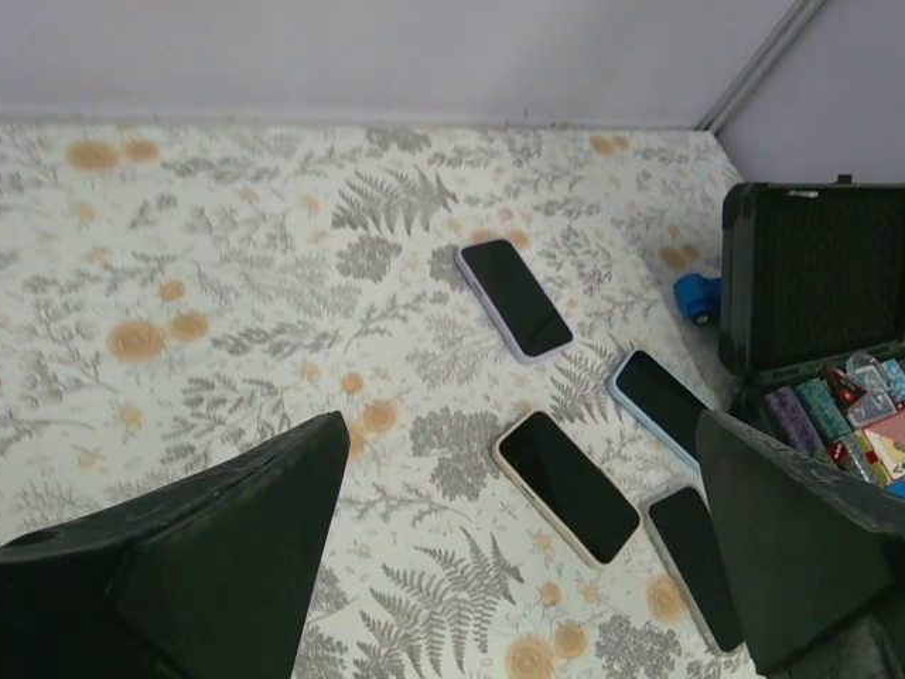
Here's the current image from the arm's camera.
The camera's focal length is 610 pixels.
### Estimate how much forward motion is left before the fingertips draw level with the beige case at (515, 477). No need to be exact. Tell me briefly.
About 18 cm, forward only.

